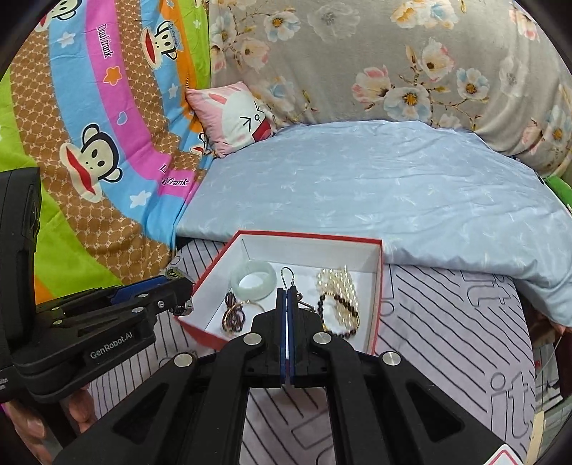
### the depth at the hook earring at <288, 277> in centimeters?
34.7cm

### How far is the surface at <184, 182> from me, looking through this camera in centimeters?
57.2cm

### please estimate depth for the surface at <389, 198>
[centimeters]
41.1cm

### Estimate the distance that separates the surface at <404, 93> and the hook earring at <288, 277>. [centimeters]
92.7cm

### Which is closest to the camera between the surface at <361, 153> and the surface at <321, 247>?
The surface at <321, 247>

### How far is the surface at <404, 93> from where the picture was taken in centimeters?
70.1cm

